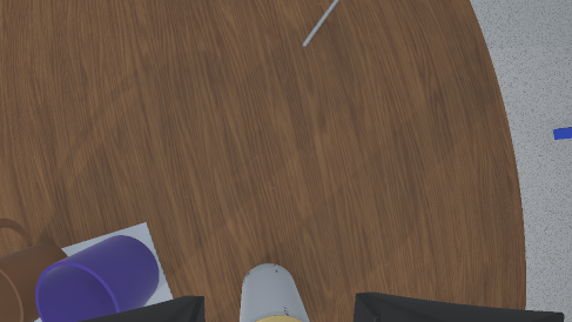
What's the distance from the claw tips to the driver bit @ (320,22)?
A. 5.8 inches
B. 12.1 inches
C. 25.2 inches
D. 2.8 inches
B.
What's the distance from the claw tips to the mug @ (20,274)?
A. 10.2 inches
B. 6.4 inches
A.
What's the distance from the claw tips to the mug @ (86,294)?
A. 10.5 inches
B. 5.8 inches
A.
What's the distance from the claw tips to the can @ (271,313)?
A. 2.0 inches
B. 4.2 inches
B.
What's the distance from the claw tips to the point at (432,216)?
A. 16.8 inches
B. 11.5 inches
B.
